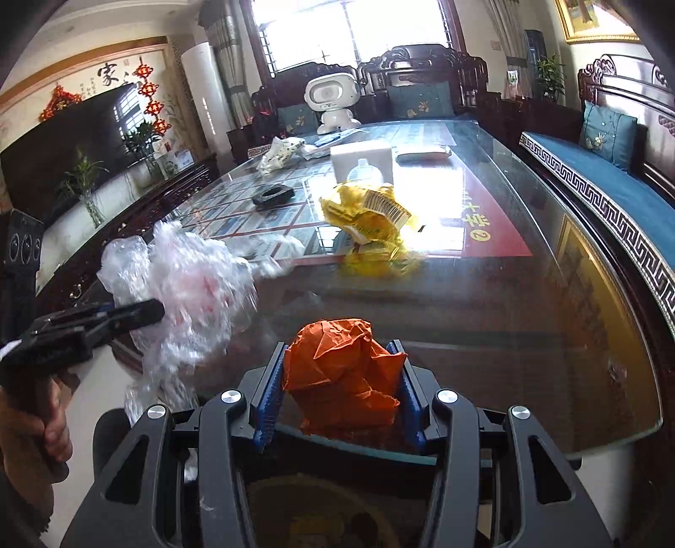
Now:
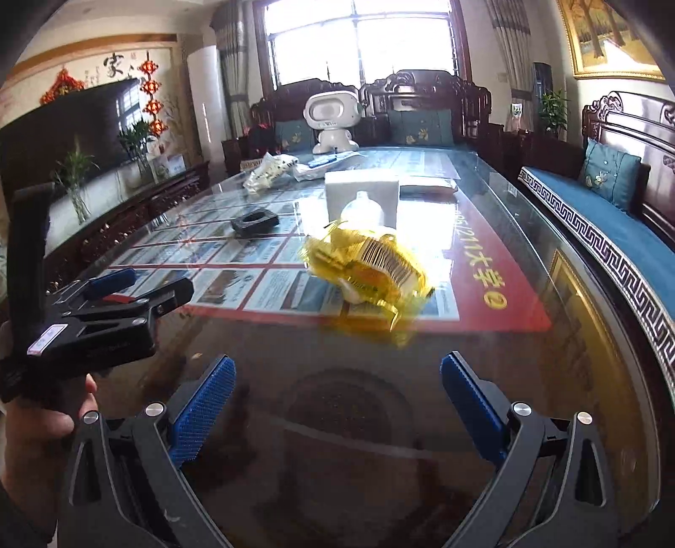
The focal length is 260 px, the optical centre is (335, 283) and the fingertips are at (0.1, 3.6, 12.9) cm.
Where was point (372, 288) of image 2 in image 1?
[376, 230]
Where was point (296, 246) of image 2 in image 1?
[312, 210]
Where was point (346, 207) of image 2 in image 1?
[351, 172]
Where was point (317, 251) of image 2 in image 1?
[329, 207]
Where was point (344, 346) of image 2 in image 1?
[356, 273]
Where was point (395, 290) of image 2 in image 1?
[394, 230]
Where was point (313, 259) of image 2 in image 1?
[327, 213]
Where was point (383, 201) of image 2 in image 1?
[381, 165]
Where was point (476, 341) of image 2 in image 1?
[463, 263]
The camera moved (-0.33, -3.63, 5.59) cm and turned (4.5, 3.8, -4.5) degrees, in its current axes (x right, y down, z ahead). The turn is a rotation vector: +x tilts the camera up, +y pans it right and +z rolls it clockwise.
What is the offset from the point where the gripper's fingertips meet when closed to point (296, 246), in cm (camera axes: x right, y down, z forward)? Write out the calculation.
In image 1: (312, 210)
Lens distortion: too large to triangulate
Estimated depth ≈ 33.3 cm
Right of the camera = (x - centre x) * depth / focal length = (296 - 335) * 33.3 / 260 = -5.0 cm
Down from the camera = (y - centre y) * depth / focal length = (246 - 283) * 33.3 / 260 = -4.7 cm
Offset = (right, down, depth) - fingertips = (-5.0, -4.7, 33.3) - (0.1, 3.6, 12.9) = (-5.1, -8.3, 20.4) cm
Would the fingertips close on that exact spot? no
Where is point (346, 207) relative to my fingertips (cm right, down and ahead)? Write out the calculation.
In image 1: (351, 172)
Lens distortion: too large to triangulate
Estimated depth ≈ 27.4 cm
Right of the camera ≈ 1.2 cm
Down from the camera ≈ -8.3 cm
Offset = (right, down, depth) - fingertips = (1.2, -8.3, 27.4) - (0.1, 3.6, 12.9) = (1.1, -11.9, 14.5) cm
Would the fingertips close on that exact spot? no
